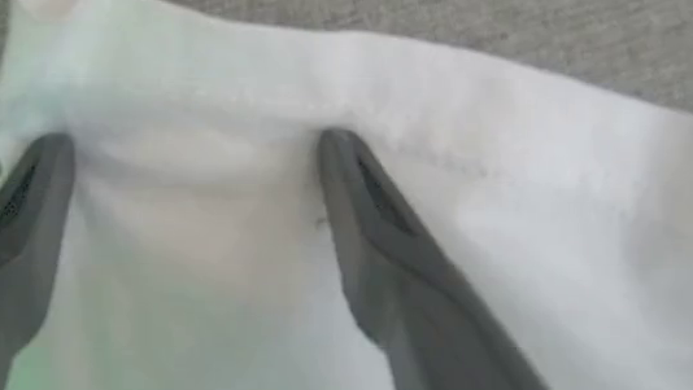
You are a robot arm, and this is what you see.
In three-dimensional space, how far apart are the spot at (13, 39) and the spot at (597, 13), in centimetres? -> 9.9
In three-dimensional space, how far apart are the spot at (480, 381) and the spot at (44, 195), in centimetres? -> 5.9
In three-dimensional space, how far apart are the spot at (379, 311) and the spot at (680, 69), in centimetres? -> 7.6
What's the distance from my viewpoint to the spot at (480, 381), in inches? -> 2.9
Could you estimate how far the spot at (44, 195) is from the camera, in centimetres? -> 8.5
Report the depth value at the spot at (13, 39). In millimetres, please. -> 85
